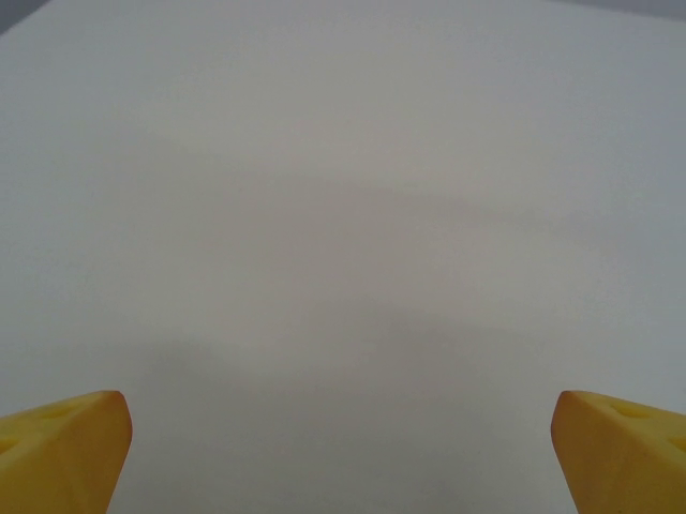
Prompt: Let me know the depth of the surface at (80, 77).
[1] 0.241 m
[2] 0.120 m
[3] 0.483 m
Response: [1]

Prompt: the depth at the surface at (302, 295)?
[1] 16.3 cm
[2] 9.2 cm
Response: [1]

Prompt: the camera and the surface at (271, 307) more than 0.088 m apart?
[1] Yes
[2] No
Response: [1]

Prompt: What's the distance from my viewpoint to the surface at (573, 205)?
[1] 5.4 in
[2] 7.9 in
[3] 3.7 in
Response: [2]

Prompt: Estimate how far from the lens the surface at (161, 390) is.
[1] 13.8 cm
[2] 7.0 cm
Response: [1]

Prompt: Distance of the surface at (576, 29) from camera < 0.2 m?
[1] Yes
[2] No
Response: [2]

